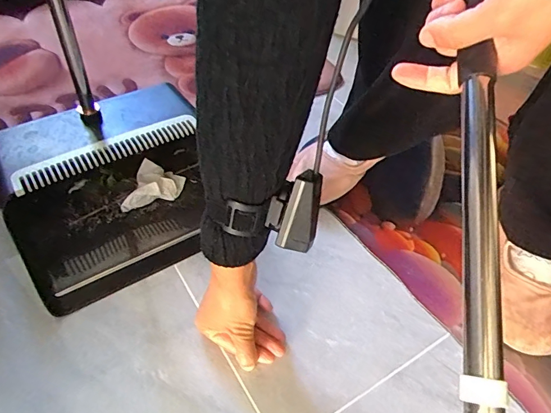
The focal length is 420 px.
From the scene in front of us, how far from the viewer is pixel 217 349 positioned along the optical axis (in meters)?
0.453

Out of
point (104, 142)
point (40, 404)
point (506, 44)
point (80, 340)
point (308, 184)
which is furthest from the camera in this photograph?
point (104, 142)

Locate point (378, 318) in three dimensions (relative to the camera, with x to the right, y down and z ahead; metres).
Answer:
(0.119, 0.130, 0.495)

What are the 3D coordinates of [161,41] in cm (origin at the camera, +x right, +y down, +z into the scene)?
(-24.0, -34.8, 87.3)

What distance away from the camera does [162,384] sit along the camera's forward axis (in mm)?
424

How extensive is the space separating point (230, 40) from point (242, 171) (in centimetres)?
9.8

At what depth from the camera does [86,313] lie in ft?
1.536

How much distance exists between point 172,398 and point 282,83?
323 mm

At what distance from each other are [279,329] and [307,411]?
3.39 inches

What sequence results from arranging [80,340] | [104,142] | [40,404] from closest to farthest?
[40,404] → [80,340] → [104,142]

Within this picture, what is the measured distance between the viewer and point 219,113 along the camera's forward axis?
295 millimetres

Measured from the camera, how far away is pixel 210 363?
0.442m

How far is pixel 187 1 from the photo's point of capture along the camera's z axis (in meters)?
1.000

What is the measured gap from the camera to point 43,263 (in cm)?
48.3

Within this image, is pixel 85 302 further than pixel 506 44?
Yes

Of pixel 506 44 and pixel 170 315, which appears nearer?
pixel 506 44

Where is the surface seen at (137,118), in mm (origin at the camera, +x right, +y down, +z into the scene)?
(-186, -118, 558)

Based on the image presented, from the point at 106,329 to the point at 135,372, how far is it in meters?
0.062

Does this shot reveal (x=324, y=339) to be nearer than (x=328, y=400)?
No

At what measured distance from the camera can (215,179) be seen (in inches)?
13.21

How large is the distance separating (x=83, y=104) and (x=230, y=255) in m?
0.318

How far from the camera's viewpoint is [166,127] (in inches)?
21.31

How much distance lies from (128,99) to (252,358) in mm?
391
